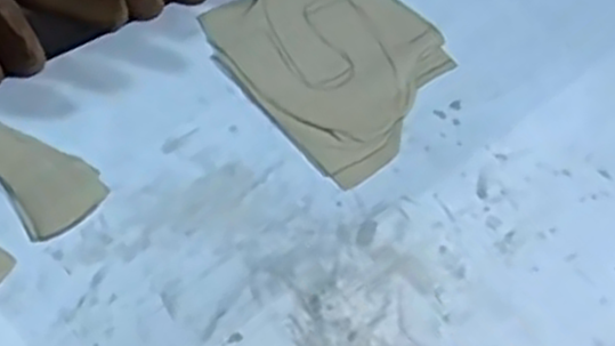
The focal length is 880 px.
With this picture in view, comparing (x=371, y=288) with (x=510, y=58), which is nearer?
(x=371, y=288)

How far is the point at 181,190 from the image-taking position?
2.579ft

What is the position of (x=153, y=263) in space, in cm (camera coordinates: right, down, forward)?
(-13.1, 7.7, 74.1)

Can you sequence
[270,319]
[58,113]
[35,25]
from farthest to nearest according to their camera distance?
[35,25], [58,113], [270,319]

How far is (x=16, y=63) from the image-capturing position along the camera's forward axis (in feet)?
2.759

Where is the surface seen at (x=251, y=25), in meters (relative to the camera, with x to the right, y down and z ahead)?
(-0.059, -0.156, 0.920)

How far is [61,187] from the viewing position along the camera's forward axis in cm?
76.8

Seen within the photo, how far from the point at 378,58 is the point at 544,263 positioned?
10.44 inches

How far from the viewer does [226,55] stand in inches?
35.04

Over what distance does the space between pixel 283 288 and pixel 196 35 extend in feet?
1.016

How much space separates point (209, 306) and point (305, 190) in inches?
5.86

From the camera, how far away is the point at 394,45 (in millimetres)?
919

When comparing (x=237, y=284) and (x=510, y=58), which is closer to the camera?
(x=237, y=284)

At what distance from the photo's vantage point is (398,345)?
0.717m

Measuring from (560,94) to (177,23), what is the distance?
402 millimetres

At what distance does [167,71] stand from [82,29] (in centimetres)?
11.3

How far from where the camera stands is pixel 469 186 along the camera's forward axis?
0.826m

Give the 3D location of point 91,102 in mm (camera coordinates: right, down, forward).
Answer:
(-208, -68, 834)

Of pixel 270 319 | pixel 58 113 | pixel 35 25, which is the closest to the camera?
pixel 270 319

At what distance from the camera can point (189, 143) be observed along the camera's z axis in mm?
819

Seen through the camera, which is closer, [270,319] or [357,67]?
[270,319]

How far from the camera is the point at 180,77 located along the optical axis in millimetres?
874

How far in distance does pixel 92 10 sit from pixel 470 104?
1.297 feet
